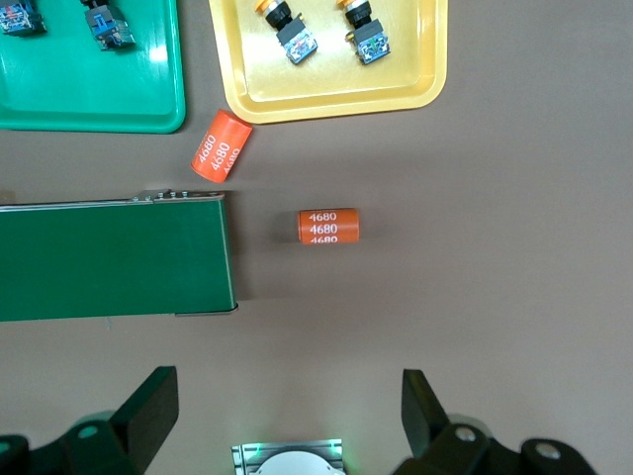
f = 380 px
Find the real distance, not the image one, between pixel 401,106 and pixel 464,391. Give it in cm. ~48.5 centimeters
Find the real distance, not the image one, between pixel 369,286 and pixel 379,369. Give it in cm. ~15.5 centimeters
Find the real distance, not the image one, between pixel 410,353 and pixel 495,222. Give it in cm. ~24.6 centimeters
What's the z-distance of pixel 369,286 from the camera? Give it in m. ~0.577 meters
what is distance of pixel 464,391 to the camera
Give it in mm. ~652 millimeters
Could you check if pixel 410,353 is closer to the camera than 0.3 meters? nope
